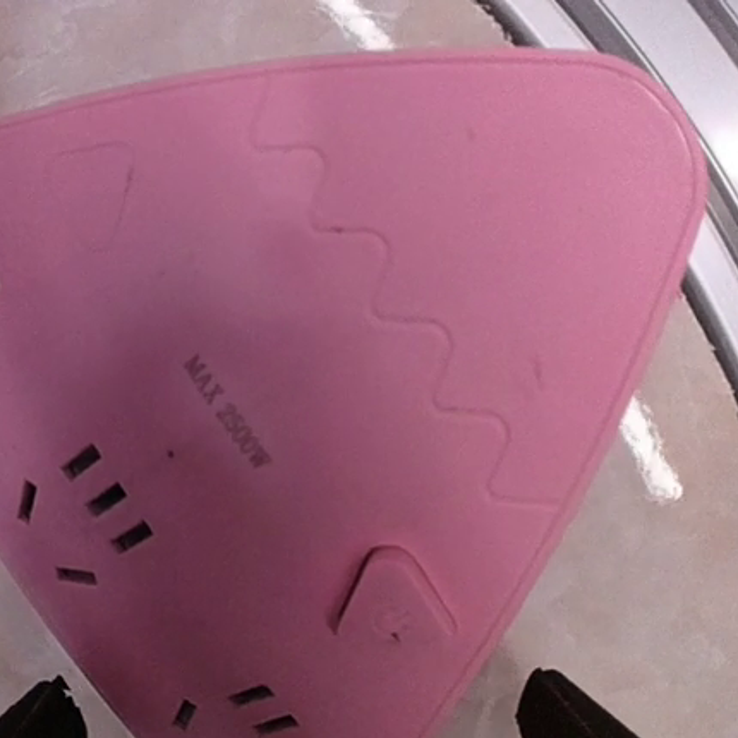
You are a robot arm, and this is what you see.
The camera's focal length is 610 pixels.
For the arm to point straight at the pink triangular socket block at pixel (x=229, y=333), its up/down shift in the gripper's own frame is 2.5 inches up.
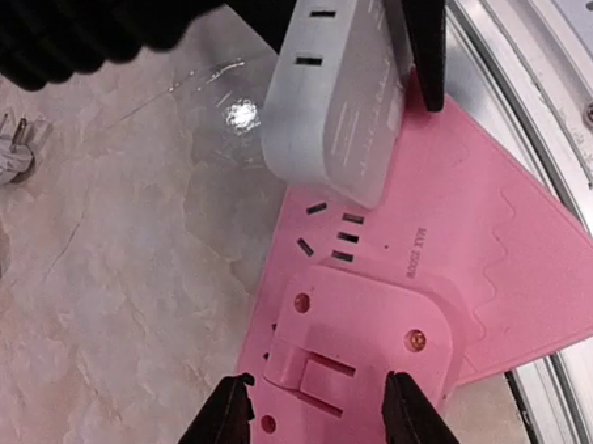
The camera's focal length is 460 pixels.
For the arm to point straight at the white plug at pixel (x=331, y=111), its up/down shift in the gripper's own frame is 2.1 inches up.
